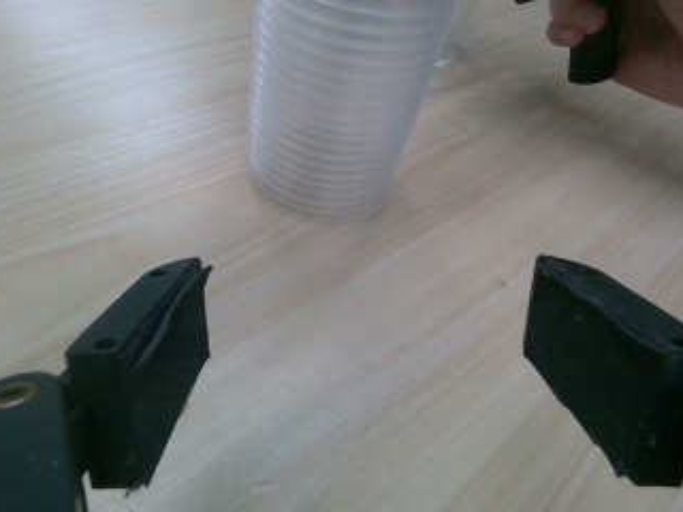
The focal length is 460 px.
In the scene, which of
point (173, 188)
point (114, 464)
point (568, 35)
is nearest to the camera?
point (114, 464)

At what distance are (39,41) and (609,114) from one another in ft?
1.181

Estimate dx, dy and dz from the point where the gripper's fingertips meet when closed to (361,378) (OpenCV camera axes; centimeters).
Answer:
(0.2, 3.6, 5.1)

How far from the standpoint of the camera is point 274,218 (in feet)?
0.669

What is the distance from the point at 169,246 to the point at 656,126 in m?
0.327

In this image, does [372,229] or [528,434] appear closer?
[528,434]

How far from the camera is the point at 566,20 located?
25.4cm

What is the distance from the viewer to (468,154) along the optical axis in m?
0.261

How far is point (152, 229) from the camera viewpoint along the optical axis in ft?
0.614

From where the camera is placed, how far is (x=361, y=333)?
17.7cm

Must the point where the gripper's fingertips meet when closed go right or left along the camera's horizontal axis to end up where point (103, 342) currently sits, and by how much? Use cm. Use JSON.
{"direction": "left", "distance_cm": 4.0}

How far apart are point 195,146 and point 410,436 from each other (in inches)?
6.41

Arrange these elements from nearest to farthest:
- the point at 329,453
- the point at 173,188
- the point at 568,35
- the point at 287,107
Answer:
the point at 329,453, the point at 287,107, the point at 173,188, the point at 568,35

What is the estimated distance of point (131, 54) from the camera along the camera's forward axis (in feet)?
0.856

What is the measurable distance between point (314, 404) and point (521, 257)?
4.82 inches

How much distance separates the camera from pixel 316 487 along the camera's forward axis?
140mm

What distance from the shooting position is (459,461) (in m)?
0.154

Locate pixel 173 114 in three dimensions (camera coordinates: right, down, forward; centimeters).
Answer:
(-8.6, -7.3, 23.4)

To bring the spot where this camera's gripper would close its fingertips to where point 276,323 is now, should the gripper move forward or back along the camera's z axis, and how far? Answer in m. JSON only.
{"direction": "forward", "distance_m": 0.058}

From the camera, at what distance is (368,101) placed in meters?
0.164

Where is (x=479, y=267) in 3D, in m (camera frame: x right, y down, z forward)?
(0.061, 0.005, 0.210)

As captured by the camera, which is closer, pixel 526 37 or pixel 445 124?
pixel 445 124

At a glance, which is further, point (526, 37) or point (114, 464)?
point (526, 37)

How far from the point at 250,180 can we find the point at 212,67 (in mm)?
99

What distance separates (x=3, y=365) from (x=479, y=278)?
18.2 centimetres

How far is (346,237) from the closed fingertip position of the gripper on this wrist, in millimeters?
93

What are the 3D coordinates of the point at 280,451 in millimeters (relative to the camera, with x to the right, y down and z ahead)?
(-19, 61, 145)
